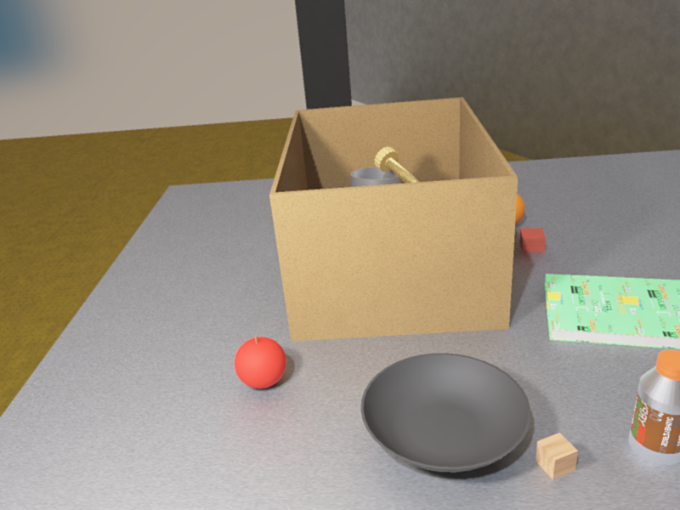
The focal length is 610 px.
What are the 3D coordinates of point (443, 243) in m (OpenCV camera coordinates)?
(0.131, -0.015, 0.767)

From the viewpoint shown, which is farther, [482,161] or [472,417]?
[482,161]

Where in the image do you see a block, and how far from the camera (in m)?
(556, 456), 0.591 m

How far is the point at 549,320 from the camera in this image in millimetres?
833

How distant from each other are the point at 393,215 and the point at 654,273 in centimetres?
45.4

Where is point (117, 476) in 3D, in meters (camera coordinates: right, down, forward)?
(-0.239, 0.238, 0.650)

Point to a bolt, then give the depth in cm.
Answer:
(390, 162), 94.9 cm

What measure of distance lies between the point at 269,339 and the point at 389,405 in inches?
6.71

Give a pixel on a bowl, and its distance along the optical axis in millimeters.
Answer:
[445,411], 690 millimeters

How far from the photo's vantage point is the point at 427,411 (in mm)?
692

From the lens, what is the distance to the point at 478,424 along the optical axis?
26.32 inches

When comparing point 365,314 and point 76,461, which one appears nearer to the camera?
point 76,461

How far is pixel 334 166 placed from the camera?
3.724ft

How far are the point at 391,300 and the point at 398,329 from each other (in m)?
0.048

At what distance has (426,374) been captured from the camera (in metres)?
0.726

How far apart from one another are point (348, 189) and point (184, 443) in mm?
350

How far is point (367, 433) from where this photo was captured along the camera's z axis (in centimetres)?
67.5

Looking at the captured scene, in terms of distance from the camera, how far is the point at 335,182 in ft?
3.774

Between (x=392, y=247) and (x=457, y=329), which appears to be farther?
(x=457, y=329)

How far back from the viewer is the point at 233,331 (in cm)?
87.5
